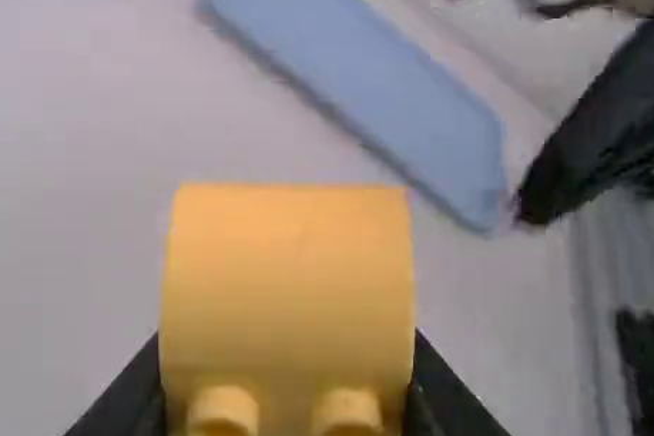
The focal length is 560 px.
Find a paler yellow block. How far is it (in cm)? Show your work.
Position in the image: (288, 322)
Endpoints: (160, 335), (412, 335)
Size in pixels = 412 - 160 = 252 px
True size ≈ 3.3 cm
Depth = focal length × true size / size in pixels = 560 × 3.3 / 252 = 7.3 cm
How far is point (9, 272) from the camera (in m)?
0.296
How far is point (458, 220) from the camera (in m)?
0.570
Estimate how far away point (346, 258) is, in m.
0.075
